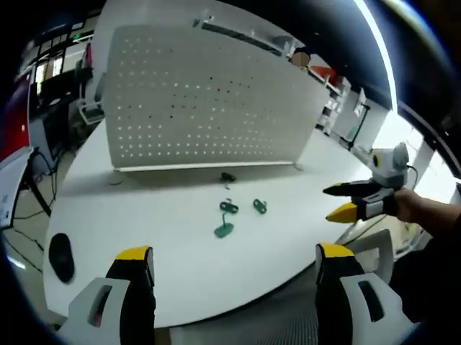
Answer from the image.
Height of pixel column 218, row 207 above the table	0 inches
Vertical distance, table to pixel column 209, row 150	2 inches
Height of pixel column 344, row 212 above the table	7 inches
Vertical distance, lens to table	11 inches
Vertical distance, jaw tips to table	6 inches
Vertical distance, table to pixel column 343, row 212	7 inches
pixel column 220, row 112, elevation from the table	7 inches
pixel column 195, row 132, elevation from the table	4 inches
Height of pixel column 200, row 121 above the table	6 inches
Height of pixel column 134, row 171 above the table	0 inches
